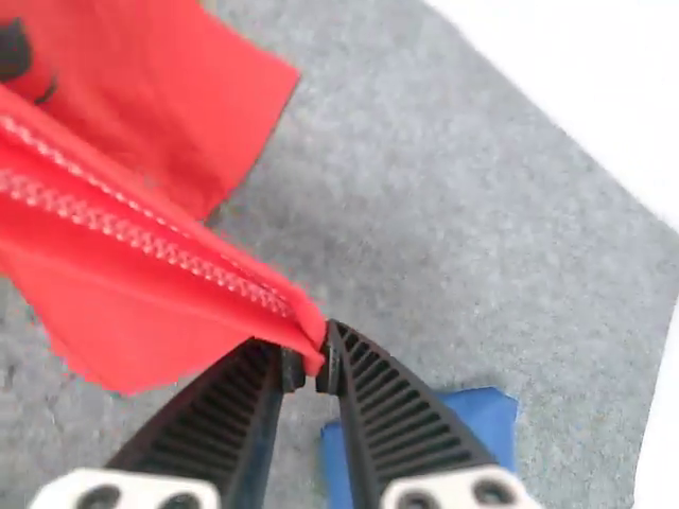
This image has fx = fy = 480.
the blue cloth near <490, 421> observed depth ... 0.368 m.
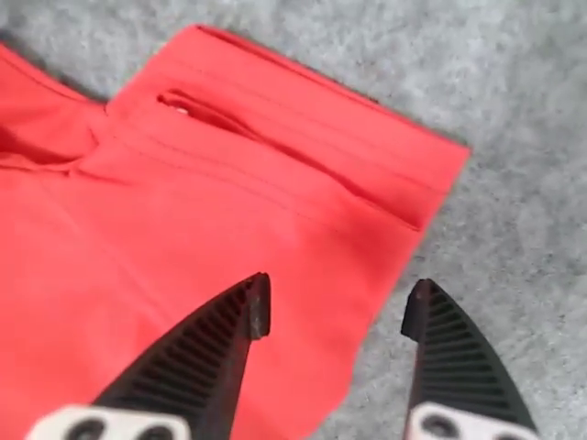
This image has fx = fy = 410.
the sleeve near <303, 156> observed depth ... 0.151 m.
